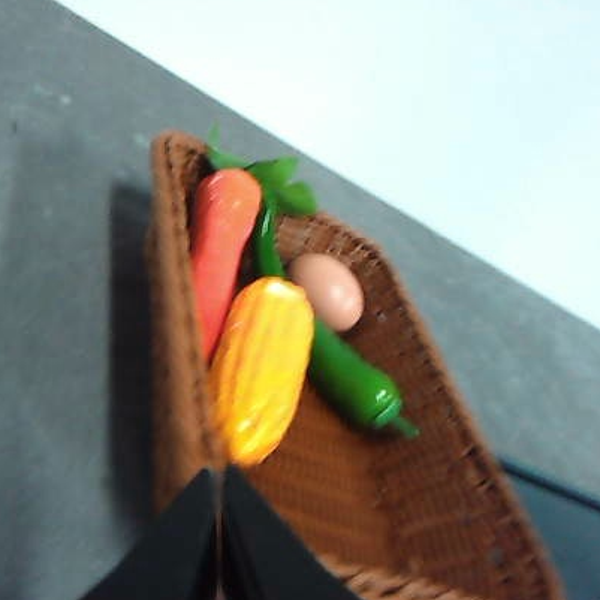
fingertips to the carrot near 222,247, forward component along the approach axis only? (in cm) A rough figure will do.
25 centimeters
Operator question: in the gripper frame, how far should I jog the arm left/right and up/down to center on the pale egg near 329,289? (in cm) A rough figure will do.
right: 7 centimeters, then down: 7 centimeters
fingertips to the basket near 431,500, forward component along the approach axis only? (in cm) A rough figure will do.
20 centimeters
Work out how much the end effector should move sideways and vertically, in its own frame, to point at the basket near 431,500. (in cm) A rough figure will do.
right: 11 centimeters, then down: 14 centimeters
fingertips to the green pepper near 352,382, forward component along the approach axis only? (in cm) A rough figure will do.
24 centimeters
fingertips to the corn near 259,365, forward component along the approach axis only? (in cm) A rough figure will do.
17 centimeters
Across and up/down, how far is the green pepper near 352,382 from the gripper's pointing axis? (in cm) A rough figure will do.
right: 7 centimeters, then down: 10 centimeters
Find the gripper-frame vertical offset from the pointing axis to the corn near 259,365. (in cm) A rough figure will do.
down: 5 centimeters
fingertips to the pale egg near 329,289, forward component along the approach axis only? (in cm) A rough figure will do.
32 centimeters
